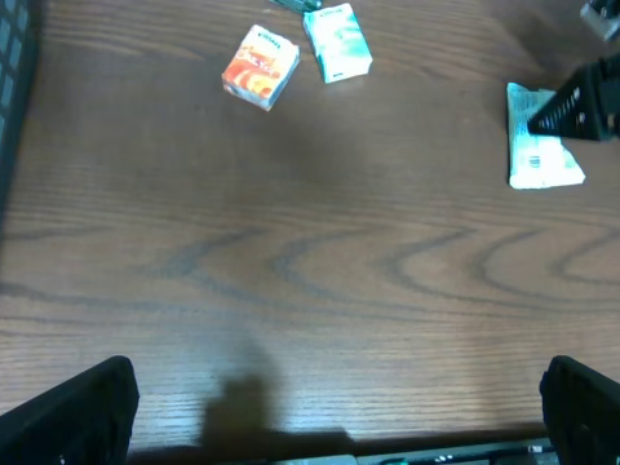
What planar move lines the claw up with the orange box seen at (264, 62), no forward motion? 71 mm to the left and 42 mm up.
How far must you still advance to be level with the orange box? Still 379 mm.
